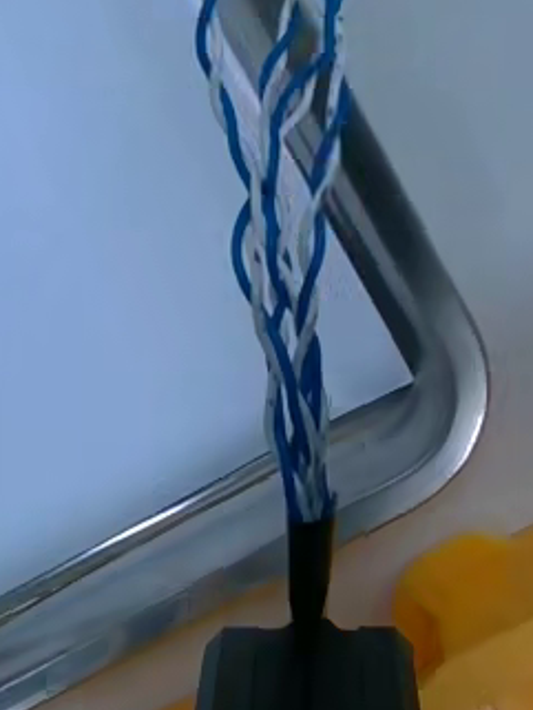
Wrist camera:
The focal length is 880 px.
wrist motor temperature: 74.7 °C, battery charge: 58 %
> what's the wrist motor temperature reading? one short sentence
the wrist motor is at 74.7 °c.
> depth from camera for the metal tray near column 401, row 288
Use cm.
24.5 centimeters
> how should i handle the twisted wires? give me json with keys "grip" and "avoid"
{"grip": "hold gently by the sleeved end", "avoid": "pulling hard or bending the strands sharply"}
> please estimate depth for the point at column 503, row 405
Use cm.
27.9 centimeters
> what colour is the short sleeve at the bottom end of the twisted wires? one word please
black
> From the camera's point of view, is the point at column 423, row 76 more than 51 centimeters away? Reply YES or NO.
NO
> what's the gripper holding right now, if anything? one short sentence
it looks like it's holding the sleeved end of a bundle of twisted wires.
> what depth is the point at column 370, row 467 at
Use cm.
26.4 centimeters
